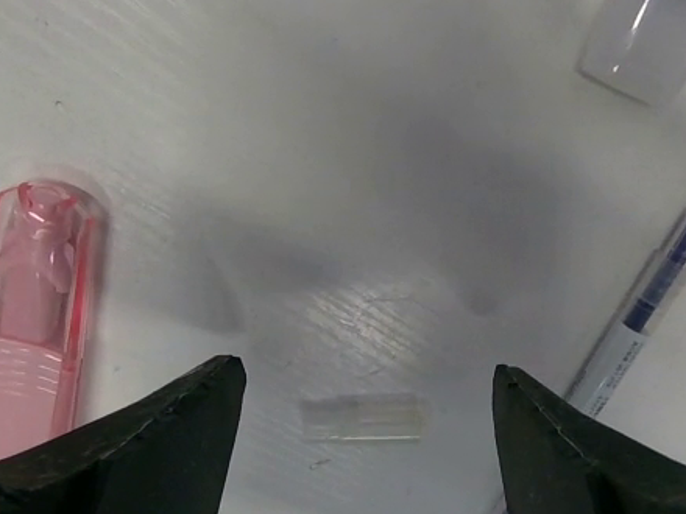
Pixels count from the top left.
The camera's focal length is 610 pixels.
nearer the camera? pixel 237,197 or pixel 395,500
Pixel 237,197

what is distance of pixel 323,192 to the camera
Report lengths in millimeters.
Roughly 147 mm

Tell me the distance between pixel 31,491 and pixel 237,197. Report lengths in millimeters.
Roughly 87 mm

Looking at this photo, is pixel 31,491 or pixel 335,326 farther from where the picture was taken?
Pixel 335,326

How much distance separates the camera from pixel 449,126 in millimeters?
Roughly 142 mm

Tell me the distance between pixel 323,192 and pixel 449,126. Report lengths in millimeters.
Roughly 33 mm

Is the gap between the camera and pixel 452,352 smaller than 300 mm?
Yes

